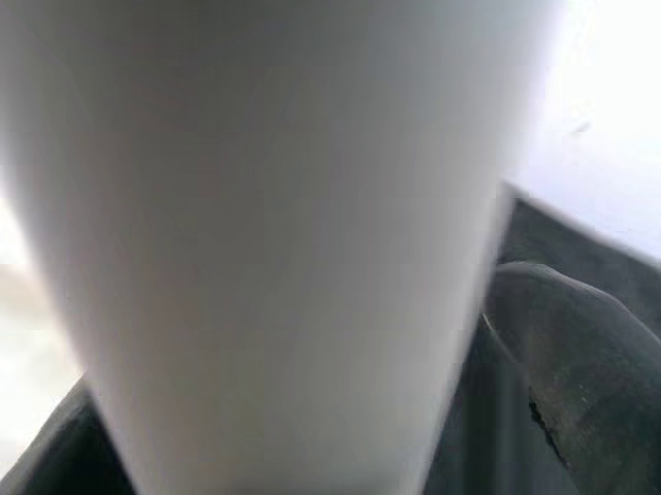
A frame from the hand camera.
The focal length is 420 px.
What distance is point [271, 336] from the camera at? In inches, please. Reply in plain English.
Point [271, 336] sits about 2.7 inches away.
What distance is point [56, 139] from the camera at? In inches, please. Reply in plain English.
Point [56, 139] sits about 3.2 inches away.
What distance is point [247, 28] from the camera at? In inches, please. Reply in plain English.
Point [247, 28] sits about 2.8 inches away.
What distance is point [242, 154] from the camera at? In inches, please. Reply in plain English.
Point [242, 154] sits about 2.6 inches away.
What distance is point [114, 73] from the camera at? In inches, please. Reply in plain English.
Point [114, 73] sits about 2.8 inches away.
